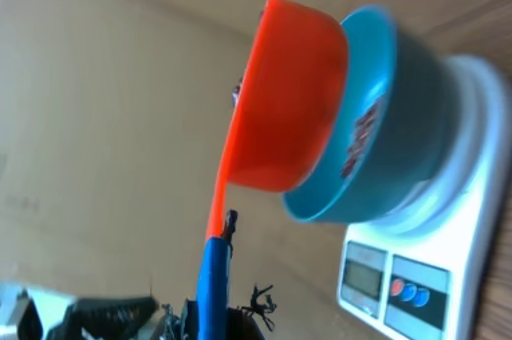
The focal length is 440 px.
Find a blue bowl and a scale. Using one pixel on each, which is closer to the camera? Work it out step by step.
Blue bowl: at (396, 72), depth ≈ 25.6 cm
Scale: at (414, 253), depth ≈ 31.5 cm
Compare the depths: 25.6 < 31.5
Answer: blue bowl
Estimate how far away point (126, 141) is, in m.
1.08
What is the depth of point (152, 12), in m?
1.02
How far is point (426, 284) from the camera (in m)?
0.30
